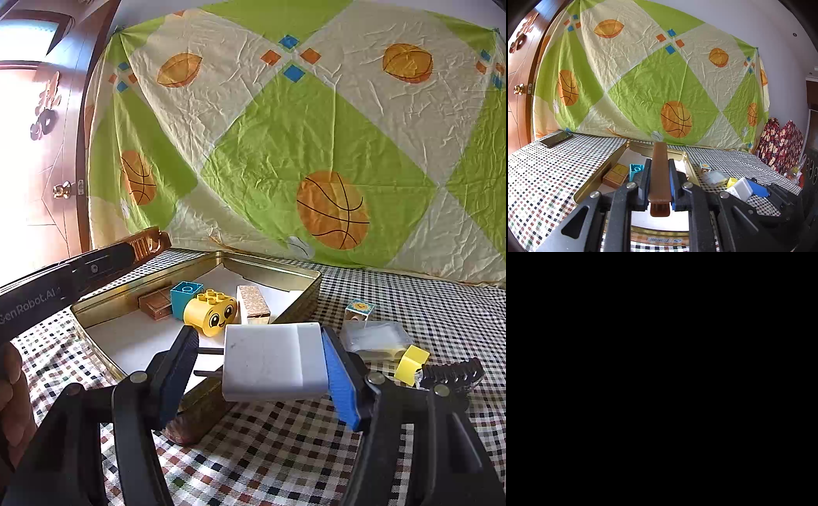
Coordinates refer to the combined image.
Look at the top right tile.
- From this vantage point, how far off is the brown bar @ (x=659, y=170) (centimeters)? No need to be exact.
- ~10 centimeters.
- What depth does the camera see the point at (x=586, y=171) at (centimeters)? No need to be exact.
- ~24 centimeters.
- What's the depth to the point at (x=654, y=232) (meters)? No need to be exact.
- ~0.10 meters.
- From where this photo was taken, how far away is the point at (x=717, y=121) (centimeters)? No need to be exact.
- ~56 centimeters.
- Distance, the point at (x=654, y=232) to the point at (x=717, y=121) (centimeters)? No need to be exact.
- ~58 centimeters.
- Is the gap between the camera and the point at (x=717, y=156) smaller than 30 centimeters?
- No.
